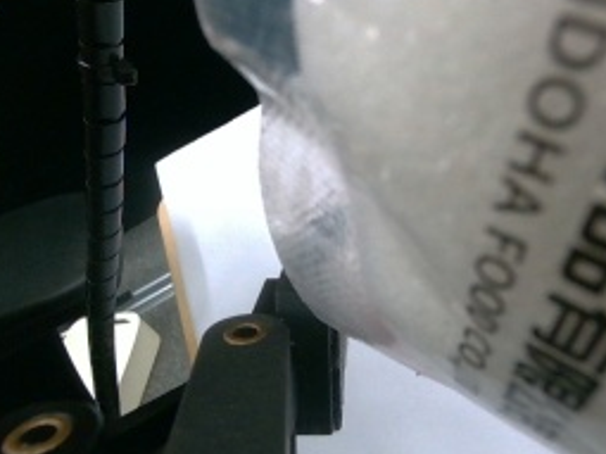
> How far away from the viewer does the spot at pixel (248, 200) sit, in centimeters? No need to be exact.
It's 35 cm away.
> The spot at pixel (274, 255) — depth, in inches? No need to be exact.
It's roughly 12 in from the lens.
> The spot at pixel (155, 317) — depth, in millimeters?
1297 mm from the camera.
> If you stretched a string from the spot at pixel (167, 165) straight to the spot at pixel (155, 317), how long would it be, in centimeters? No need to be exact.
I get 95 cm.
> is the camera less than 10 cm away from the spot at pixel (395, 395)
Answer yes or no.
No.
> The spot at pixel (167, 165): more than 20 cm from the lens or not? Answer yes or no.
Yes.
